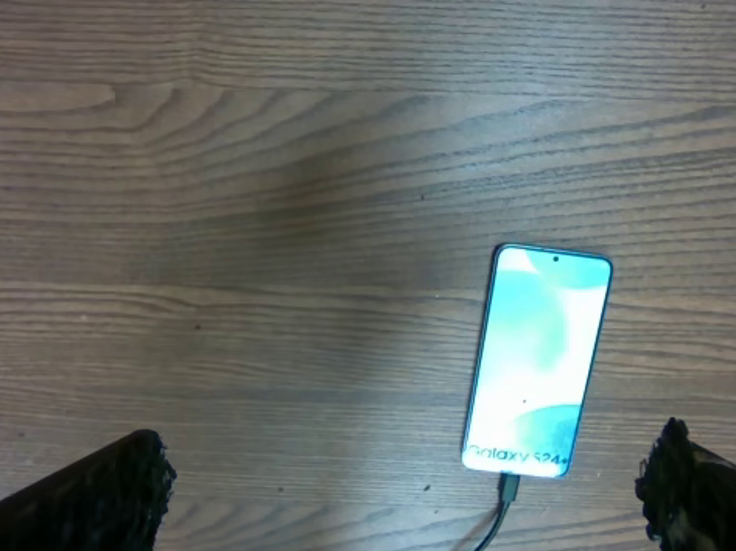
(1) Not the length, the width: how wide is the phone at pixel [550, 282], in millimetres?
Solution: 75 millimeters
